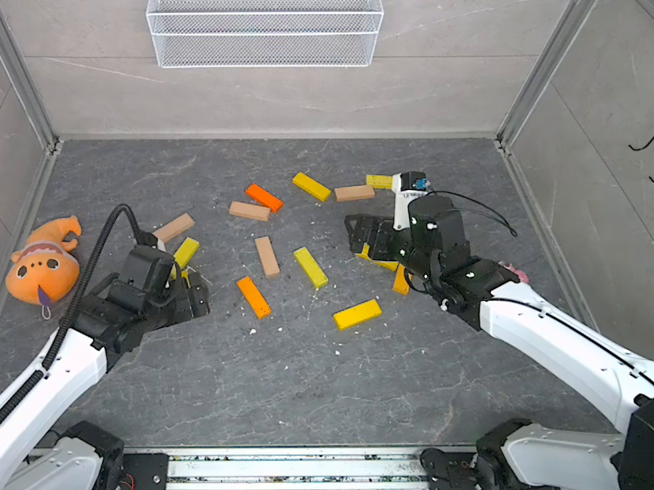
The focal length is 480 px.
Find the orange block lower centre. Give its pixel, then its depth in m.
(257, 302), 0.937 m
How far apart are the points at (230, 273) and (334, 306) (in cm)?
21.7
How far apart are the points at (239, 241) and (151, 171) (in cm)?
29.5
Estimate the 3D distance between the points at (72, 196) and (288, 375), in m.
0.632
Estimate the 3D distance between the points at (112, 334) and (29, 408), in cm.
10.8
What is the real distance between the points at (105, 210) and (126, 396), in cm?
41.6
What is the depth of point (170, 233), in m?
1.043
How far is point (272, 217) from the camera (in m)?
1.076
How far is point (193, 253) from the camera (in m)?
1.012
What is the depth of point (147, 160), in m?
1.188
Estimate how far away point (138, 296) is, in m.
0.612
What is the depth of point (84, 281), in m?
0.572
